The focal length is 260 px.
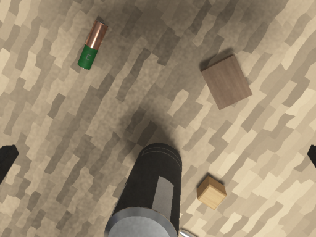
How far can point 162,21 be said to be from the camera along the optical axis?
0.879ft

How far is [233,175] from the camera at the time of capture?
0.303 m

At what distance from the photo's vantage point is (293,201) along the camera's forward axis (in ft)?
0.996

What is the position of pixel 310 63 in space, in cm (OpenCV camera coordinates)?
(15.3, -5.5, 26.3)

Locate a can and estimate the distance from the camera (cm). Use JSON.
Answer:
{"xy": [149, 196], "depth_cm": 19.1}

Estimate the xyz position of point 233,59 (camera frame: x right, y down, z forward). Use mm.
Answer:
(72, -57, 250)

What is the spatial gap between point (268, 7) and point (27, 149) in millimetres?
314

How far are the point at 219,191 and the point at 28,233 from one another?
26.7 centimetres

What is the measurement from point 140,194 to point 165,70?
0.461ft

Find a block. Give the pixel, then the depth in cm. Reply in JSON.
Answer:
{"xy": [226, 81], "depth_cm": 25.6}

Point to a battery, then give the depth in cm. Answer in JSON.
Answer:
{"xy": [93, 44], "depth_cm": 26.8}

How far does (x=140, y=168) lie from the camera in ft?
0.783

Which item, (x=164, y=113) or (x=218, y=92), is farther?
(x=164, y=113)

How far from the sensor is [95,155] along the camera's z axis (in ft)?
1.038

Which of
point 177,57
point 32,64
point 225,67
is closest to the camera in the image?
point 225,67

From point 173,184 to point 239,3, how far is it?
0.605ft

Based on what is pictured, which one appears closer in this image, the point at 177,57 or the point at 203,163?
the point at 177,57

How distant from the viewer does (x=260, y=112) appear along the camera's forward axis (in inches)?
11.06

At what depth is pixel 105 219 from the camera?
13.35 inches

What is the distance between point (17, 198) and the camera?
1.135 feet
